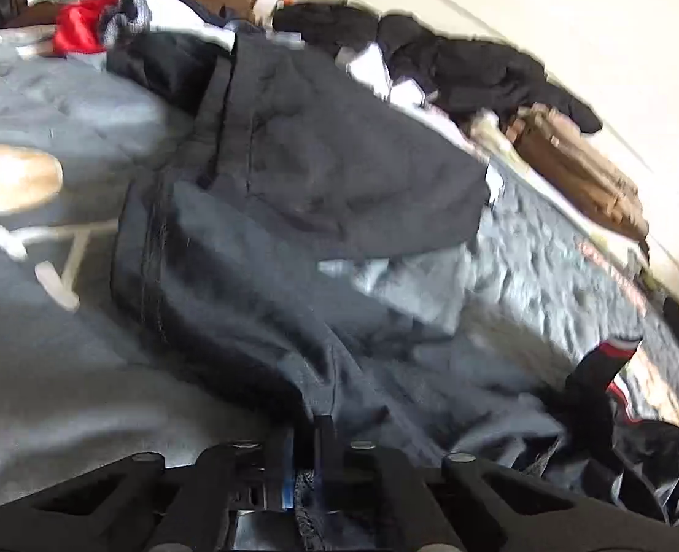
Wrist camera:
How far would I have to move to get from point 627,212 to point 667,187 in a straight line?
A. 5.3 centimetres B. 46.0 centimetres C. 10.8 centimetres D. 22.3 centimetres
Answer:
B
Now find how far point 636,172 is from point 597,523.
A. 81.9 centimetres B. 165.3 centimetres C. 116.3 centimetres
Answer:
B
Compute the depth of point 636,172 in camera coordinates.
A. 649.0 centimetres B. 225.0 centimetres C. 382.1 centimetres D. 132.4 centimetres
Answer:
D
In this image, is point 602,18 over 70 centimetres away from the camera?
A. No B. Yes
Answer:
B
What's the depth to point 667,187?
A. 131.2 centimetres B. 60.2 centimetres C. 622.5 centimetres D. 285.7 centimetres
Answer:
A
